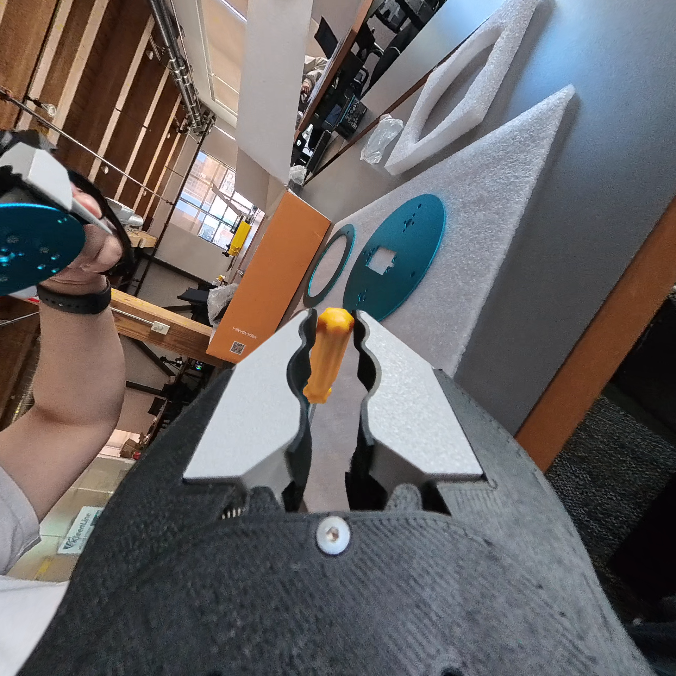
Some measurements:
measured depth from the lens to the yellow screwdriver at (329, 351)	5.7 inches
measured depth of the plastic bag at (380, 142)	14.9 inches
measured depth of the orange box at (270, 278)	18.1 inches
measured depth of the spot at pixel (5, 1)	91.5 inches
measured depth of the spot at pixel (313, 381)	6.2 inches
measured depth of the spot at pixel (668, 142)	4.0 inches
